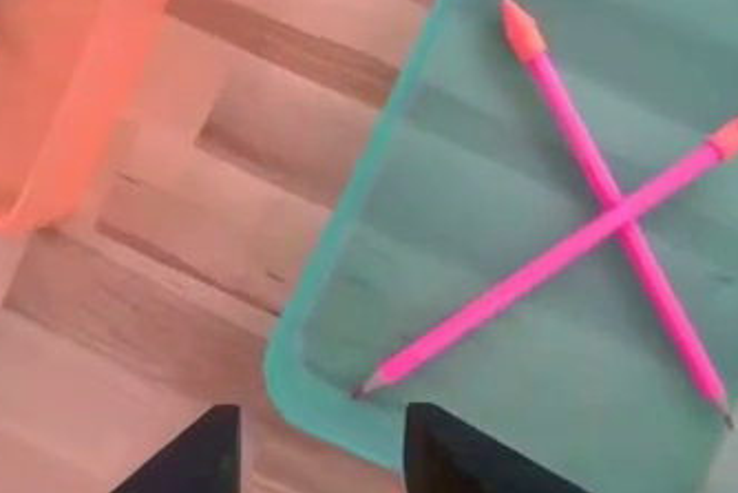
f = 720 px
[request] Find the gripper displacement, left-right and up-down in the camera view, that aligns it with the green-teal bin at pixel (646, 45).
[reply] 13.9 cm right; 5.6 cm up.
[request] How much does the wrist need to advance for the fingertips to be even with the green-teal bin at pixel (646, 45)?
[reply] 20.3 cm.
